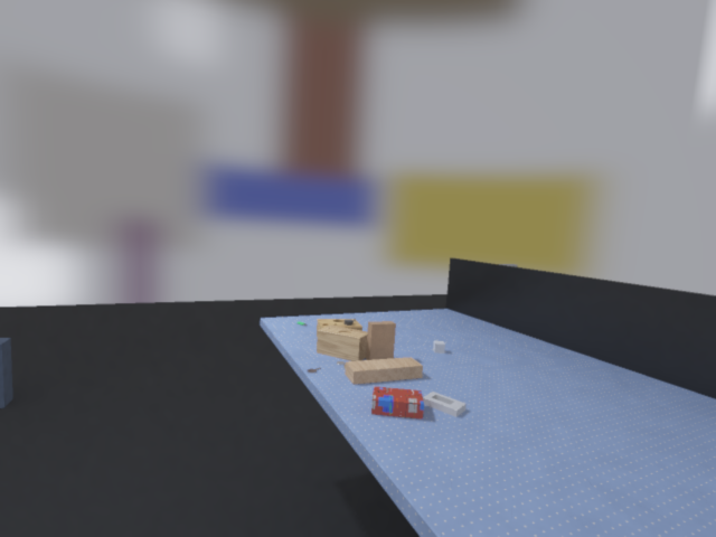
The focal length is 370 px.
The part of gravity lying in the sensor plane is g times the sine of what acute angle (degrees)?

84°

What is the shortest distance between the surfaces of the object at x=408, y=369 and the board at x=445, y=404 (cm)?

10cm

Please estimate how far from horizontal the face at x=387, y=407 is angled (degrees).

90°

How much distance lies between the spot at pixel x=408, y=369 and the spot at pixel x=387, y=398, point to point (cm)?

19cm

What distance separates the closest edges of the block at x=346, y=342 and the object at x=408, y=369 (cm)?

7cm

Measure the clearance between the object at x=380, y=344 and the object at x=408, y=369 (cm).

6cm

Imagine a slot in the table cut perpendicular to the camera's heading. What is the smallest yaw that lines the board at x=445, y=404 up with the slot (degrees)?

41°

